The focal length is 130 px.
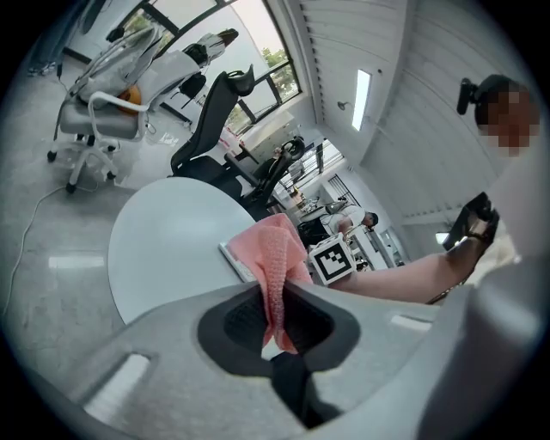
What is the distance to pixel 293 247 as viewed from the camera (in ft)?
0.340

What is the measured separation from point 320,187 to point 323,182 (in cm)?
20.9

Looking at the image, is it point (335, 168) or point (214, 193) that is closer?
point (214, 193)

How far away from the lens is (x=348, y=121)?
254.5cm

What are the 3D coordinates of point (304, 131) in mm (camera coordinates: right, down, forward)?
(1001, -2947, 3899)

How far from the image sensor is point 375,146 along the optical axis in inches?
89.12

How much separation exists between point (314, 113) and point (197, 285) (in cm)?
487.8

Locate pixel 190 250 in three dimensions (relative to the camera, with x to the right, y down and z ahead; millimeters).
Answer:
(-169, 64, 228)

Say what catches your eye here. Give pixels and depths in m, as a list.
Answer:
- cloth (280, 244): 0.099 m

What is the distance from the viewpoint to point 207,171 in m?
0.874

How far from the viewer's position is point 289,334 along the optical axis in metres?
0.092

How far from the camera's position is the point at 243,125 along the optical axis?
3.100 meters

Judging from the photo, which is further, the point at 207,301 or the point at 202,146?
the point at 202,146

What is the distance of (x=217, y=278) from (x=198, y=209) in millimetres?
178

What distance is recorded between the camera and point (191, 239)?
0.245m

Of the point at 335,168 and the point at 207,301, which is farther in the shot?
the point at 335,168

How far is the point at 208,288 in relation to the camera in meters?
0.216

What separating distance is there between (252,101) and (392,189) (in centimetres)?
413.4
